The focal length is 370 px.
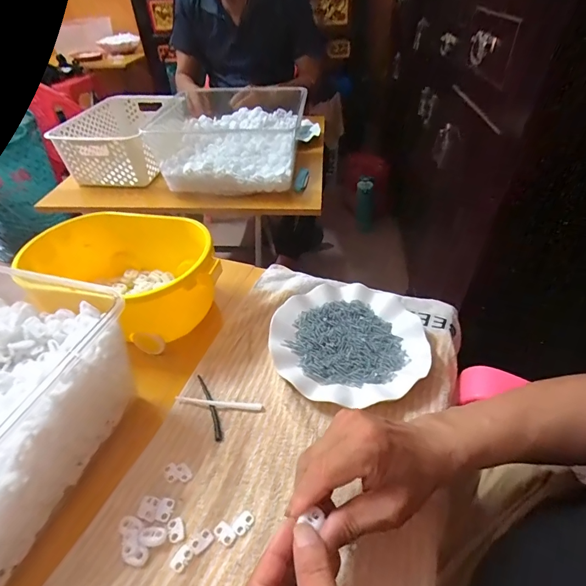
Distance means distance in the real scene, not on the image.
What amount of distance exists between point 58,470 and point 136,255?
12.33 inches

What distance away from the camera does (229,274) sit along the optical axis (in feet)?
1.912

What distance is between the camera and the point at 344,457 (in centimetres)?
25.6

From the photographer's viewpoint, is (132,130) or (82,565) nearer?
(82,565)

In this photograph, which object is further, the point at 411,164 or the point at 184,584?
the point at 411,164

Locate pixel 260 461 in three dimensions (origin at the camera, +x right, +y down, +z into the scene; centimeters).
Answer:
(-3.1, 16.3, 36.0)

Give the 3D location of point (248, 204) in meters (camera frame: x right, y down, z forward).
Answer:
(-0.090, -0.179, 0.759)

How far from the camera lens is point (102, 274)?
56.1cm

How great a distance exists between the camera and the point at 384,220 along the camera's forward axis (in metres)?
1.355

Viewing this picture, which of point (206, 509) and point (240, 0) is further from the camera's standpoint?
point (240, 0)

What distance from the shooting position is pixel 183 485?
0.344 metres

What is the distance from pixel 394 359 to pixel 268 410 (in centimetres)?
15.6

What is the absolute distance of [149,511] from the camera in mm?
327

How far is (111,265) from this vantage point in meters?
0.559

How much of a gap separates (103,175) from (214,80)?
0.801 metres

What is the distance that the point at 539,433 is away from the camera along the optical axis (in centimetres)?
32.2

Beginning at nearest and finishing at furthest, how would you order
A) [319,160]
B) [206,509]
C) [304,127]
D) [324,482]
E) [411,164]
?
[324,482] → [206,509] → [319,160] → [304,127] → [411,164]

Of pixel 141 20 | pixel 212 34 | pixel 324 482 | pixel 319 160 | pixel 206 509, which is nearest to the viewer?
pixel 324 482

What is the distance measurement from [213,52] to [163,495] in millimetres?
1387

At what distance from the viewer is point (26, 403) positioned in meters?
0.298

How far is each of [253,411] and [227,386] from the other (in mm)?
46

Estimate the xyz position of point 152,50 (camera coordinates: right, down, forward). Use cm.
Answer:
(-60.4, -104.3, 160.5)

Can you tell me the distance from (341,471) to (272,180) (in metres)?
0.600
